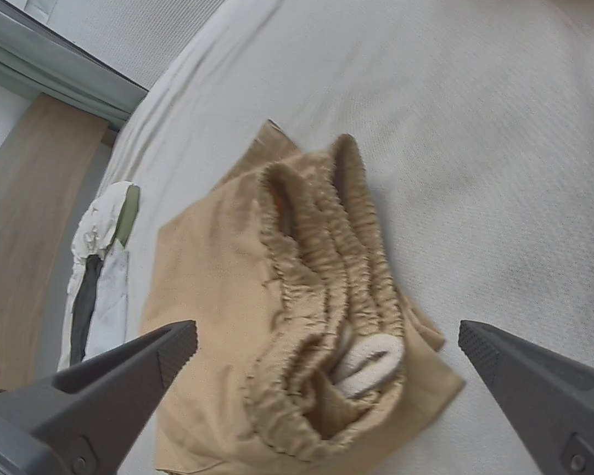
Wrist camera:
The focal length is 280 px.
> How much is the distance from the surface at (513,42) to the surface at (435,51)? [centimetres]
~5.3 cm.
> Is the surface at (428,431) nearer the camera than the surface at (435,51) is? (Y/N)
Y.
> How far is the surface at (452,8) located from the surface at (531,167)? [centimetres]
~14.3 cm.
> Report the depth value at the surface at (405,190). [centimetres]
~14.5 cm.
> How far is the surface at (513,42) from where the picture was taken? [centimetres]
~10.9 cm.
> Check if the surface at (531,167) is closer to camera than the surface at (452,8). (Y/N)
Y.
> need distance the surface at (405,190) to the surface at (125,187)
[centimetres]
~62.8 cm.
